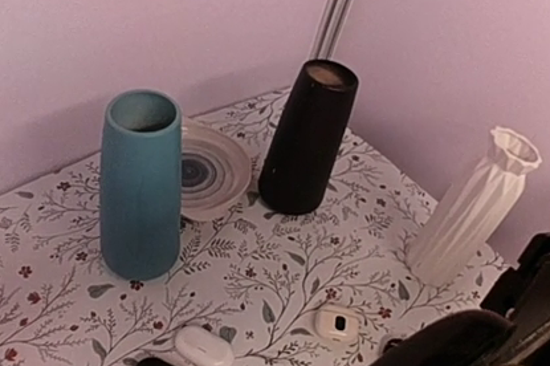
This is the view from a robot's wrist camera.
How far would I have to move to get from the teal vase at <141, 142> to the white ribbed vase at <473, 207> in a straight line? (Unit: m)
That's roughly 0.380 m.
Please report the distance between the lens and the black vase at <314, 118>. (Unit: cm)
I'd estimate 52.7 cm.
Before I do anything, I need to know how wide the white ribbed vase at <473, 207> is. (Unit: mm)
Around 76 mm across.
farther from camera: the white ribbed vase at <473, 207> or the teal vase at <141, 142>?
Probably the white ribbed vase.
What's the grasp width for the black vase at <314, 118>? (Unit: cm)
8.1 cm
